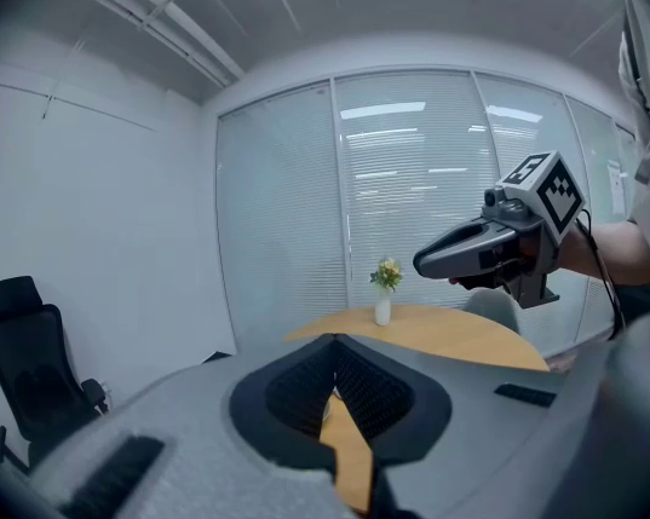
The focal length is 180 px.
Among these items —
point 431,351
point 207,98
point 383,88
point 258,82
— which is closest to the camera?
point 431,351

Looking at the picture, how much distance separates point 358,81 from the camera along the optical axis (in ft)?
3.20

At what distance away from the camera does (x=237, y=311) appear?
4.950ft

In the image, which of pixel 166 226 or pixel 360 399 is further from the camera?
pixel 166 226

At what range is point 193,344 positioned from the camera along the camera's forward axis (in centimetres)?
129.1

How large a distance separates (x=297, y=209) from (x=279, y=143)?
21.54 inches

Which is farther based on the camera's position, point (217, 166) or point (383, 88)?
point (217, 166)

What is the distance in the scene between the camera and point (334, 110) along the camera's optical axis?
104.4 centimetres

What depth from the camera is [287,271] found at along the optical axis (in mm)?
1324

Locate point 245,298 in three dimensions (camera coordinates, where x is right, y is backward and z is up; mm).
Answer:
(-671, -1462, -332)

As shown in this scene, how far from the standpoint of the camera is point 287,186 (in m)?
1.23

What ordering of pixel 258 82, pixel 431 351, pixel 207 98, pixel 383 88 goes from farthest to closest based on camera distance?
1. pixel 207 98
2. pixel 258 82
3. pixel 383 88
4. pixel 431 351

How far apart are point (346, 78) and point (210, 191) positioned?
1.45 metres

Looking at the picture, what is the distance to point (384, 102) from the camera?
0.96m

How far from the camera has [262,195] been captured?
4.218 ft

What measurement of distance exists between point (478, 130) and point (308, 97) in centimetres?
127.4

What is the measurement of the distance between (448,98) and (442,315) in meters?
1.45

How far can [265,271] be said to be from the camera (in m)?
1.37

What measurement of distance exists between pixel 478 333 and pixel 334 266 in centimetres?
89.5

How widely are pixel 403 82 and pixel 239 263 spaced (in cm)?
189.3

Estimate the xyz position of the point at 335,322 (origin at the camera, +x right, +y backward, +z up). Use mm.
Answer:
(55, -918, -326)

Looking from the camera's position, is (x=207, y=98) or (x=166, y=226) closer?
(x=166, y=226)

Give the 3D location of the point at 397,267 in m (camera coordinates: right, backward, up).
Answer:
(0.301, -0.722, -0.038)
